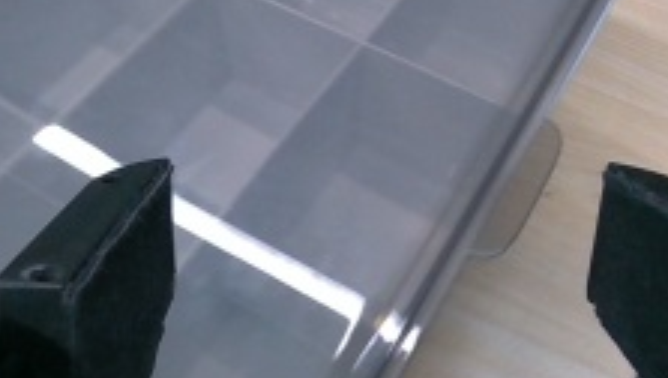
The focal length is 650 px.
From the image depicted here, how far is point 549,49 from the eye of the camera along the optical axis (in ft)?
0.61

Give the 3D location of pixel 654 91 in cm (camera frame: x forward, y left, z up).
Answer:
(28.1, -13.8, 4.2)

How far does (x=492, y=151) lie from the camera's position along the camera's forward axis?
16.4cm

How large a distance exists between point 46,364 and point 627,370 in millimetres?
202

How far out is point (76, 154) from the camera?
0.20 m

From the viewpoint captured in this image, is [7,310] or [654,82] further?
[654,82]

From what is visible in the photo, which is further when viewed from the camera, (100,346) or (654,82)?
(654,82)

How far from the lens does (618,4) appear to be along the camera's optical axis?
307mm

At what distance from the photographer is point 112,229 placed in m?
0.08

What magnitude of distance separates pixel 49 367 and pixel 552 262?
20.3cm

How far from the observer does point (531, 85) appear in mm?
177

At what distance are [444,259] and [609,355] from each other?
4.24 inches

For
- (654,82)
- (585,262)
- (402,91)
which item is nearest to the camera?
(402,91)

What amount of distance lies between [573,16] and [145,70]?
0.441ft

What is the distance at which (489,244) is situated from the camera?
23.8 centimetres

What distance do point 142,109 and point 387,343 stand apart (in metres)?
0.12

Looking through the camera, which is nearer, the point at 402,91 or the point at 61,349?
the point at 61,349

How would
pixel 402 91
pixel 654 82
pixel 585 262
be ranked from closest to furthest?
pixel 402 91 → pixel 585 262 → pixel 654 82

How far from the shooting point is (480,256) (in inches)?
9.40

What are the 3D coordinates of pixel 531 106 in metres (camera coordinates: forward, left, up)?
(0.170, -0.051, 0.022)

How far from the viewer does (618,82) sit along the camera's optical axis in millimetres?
283

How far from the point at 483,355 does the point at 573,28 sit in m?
0.11

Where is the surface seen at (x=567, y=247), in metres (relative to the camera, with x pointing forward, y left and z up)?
(0.242, -0.086, -0.021)
